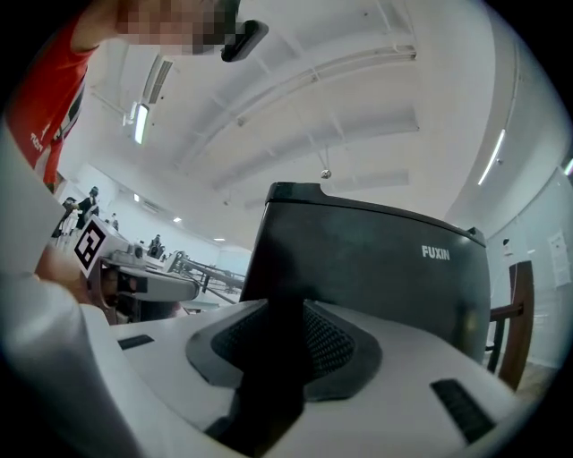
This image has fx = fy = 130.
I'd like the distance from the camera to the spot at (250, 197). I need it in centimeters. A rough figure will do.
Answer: 489 centimeters
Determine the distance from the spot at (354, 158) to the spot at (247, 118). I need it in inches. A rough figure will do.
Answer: 92 inches
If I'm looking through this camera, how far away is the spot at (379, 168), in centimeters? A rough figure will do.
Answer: 264 centimeters
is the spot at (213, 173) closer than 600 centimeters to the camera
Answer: Yes
